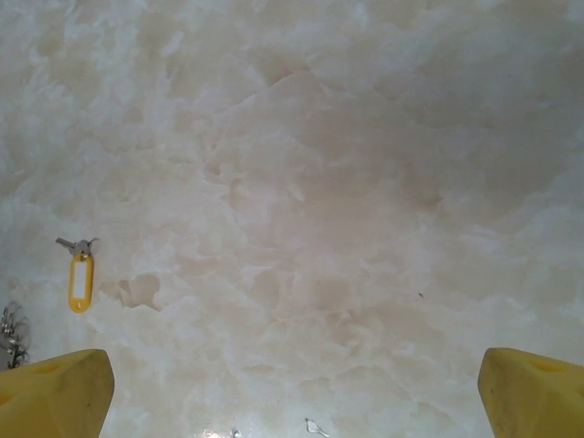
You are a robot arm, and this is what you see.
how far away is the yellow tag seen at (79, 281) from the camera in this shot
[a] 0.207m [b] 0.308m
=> [b]
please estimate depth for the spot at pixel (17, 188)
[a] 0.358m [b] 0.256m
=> [a]
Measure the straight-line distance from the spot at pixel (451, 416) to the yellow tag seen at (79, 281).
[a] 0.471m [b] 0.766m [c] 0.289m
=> [c]
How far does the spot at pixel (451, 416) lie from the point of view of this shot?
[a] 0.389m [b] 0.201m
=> [b]
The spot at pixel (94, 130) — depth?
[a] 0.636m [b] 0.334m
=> [b]
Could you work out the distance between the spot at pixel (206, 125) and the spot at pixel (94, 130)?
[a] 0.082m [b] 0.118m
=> [b]
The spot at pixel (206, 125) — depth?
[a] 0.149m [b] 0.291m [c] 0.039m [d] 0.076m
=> [b]
